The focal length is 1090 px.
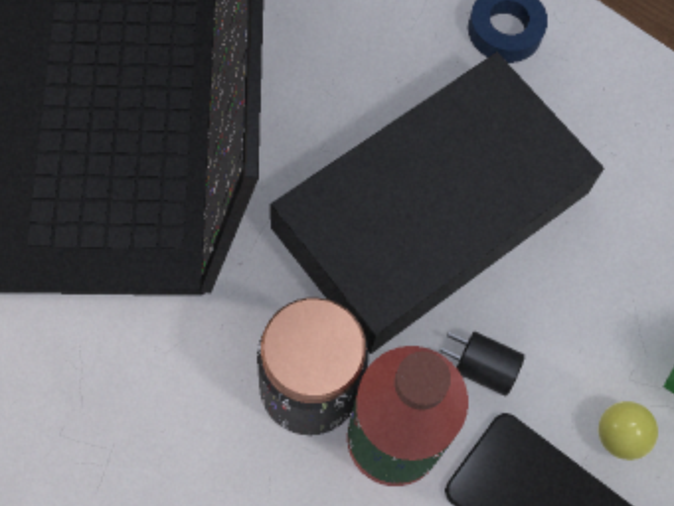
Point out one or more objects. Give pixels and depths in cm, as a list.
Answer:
- jar (311,364): 66.5 cm
- box (433,198): 77.0 cm

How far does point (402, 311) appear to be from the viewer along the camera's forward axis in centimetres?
73.9

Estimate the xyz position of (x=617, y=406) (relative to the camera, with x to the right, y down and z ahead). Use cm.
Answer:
(19.1, 10.4, 74.0)

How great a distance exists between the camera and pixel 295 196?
0.766m

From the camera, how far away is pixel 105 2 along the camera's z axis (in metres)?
0.856

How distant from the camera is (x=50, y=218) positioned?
2.585ft

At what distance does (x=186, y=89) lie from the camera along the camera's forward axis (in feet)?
2.729

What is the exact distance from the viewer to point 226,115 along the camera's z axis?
2.307 feet

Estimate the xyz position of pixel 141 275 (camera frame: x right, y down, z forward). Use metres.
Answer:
(-0.140, 0.016, 0.777)

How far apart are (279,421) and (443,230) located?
175mm

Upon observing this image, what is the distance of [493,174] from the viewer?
2.556 feet

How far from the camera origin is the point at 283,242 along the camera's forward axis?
2.616 ft

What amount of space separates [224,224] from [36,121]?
232 mm
